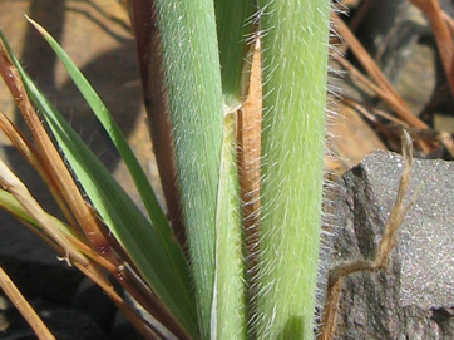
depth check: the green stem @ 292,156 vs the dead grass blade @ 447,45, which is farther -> the dead grass blade
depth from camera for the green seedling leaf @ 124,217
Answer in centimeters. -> 10.4 centimeters
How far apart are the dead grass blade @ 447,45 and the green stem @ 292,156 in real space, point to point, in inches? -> 1.8 inches
